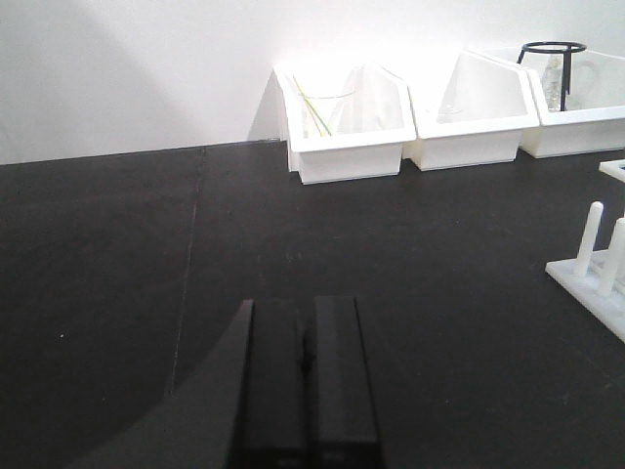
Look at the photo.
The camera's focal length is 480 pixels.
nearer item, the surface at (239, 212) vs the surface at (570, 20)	The surface at (239, 212).
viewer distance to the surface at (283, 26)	740 millimeters.
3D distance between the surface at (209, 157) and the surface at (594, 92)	576 millimeters.
